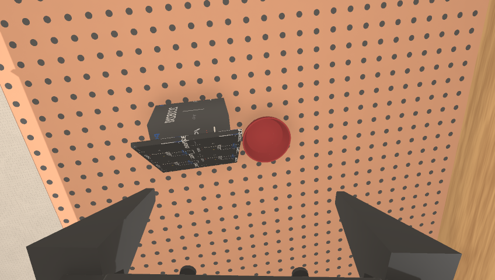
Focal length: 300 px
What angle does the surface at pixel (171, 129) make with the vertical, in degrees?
90
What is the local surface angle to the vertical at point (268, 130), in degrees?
90
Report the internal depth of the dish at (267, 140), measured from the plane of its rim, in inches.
0.7
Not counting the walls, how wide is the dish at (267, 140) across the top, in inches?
2.9
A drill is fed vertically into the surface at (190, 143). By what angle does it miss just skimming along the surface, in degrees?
39
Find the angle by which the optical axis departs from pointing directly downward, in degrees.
25
